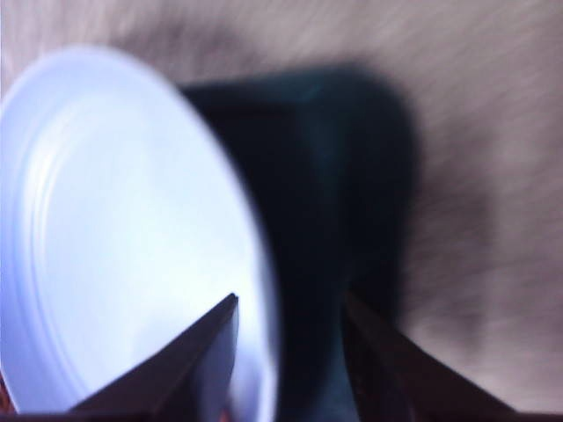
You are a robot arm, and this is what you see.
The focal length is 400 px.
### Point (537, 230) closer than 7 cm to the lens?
No.

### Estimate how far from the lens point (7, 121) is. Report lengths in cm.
~18.7 cm.

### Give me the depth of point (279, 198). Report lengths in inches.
~5.5 in.

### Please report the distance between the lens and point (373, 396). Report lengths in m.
~0.091 m.

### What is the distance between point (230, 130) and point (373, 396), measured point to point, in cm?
~10.0 cm.

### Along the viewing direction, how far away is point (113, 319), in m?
~0.203 m.

